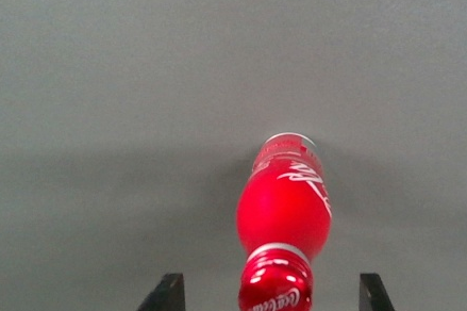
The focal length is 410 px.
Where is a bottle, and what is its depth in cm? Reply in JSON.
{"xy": [283, 206], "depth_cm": 18.3}
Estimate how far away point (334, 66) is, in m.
0.303
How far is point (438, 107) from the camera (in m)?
0.311
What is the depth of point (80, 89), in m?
0.304
